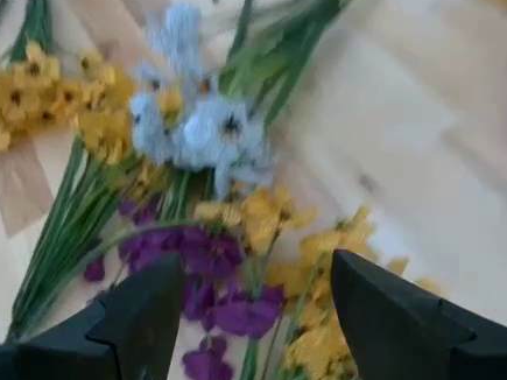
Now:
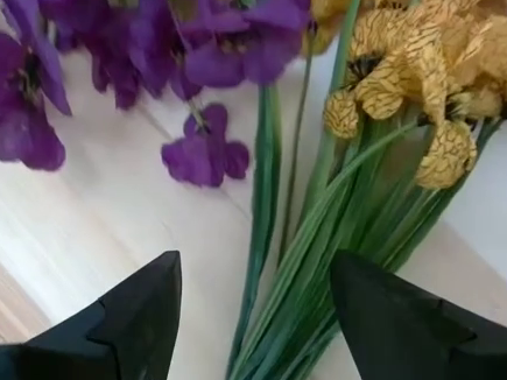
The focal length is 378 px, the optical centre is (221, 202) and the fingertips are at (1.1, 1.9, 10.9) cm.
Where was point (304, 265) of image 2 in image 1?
out of view
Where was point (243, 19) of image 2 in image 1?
[246, 309]
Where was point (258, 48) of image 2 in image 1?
[253, 321]
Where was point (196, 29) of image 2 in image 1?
[221, 303]
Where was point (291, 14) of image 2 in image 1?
[269, 312]
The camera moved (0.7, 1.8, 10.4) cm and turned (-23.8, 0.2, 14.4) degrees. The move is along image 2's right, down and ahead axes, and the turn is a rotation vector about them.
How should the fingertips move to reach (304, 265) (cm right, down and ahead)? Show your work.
Match in image 1: out of view, so can't triangulate
Depth by eye ≈ 11.6 cm
Right of the camera = (x - centre x) · depth / focal length = (304 - 221) · 11.6 / 378 = 2.5 cm
Down from the camera = (y - centre y) · depth / focal length = (265 - 202) · 11.6 / 378 = 1.9 cm
From the fingertips = (right, down, depth) - fingertips = (2.5, 1.9, 11.6) - (1.1, 1.9, 10.9) = (1.4, 0.0, 0.7) cm
Would the fingertips close on that exact spot? maybe
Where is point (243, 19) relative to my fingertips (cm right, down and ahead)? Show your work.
Match in image 1: (246, 309)
Lens distortion: small
With the camera's turn undone = (246, 309) rotated by (23.8, -0.2, -14.4) degrees = (250, 141)
Parallax in y = 141 - 19 = 122 px
Pixels from centre = 141 - 202 = -61 px
Depth = (focal length · move down - pixels from centre · move ahead) / parallax = (378 · 1.8 - (-61) · 10.4) / 122 = (680.4 - (-634.4)) / 122 = 1314.8 / 122 = 10.8 cm
Right of the camera = (x - centre x) · depth / focal length = (243 - 221) · 10.8 / 378 = 0.6 cm
Down from the camera = (y - centre y) · depth / focal length = (19 - 202) · 10.8 / 378 = -5.2 cm
From the fingertips = (right, down, depth) - fingertips = (0.6, -5.2, 10.8) - (1.1, 1.9, 10.9) = (-0.5, -7.1, -0.1) cm
Would the fingertips close on that exact spot? no
